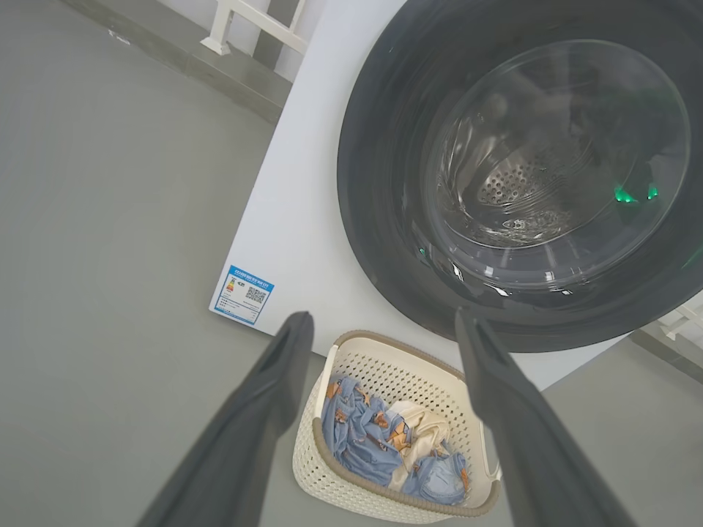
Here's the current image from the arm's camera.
* **grip width for the blue label sticker at [246, 290]:** 2.6 inches.
* **the garment at [360, 427]-the basket closer to camera:** The garment.
